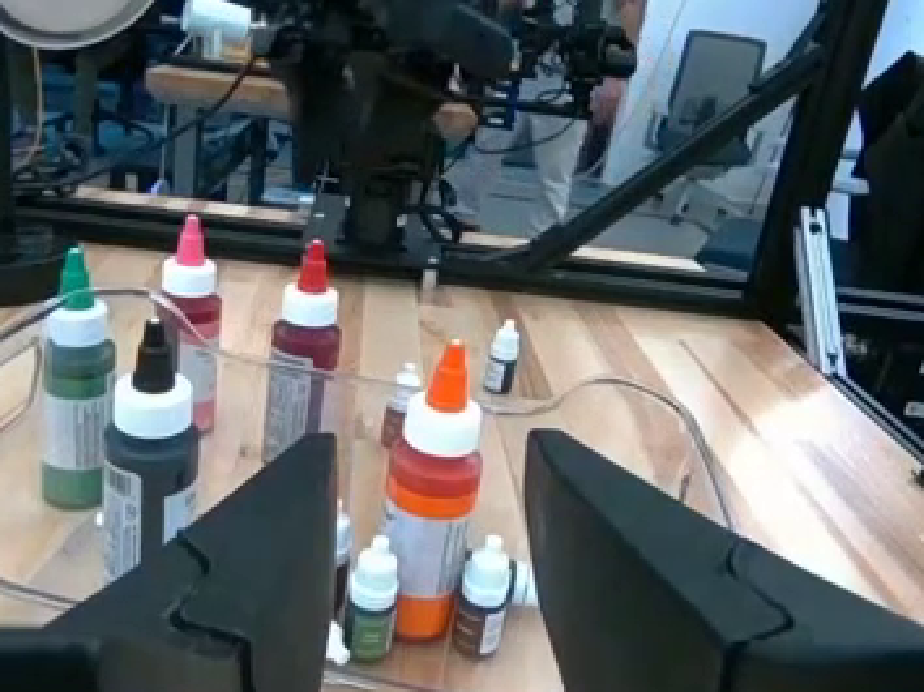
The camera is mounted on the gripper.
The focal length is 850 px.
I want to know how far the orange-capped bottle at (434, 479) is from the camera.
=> 0.311 m
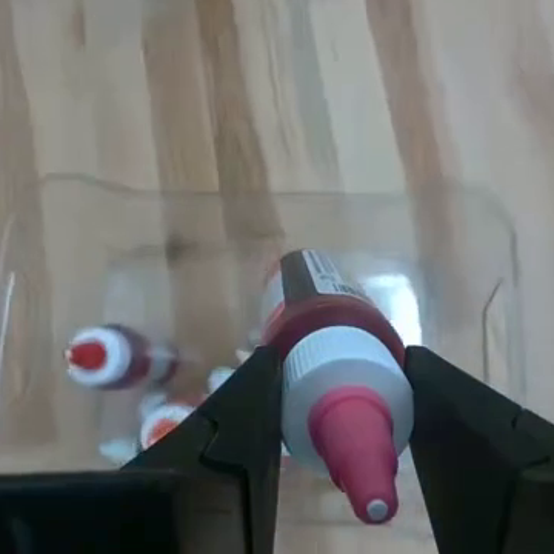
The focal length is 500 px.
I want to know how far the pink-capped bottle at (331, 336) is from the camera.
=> 0.100 m
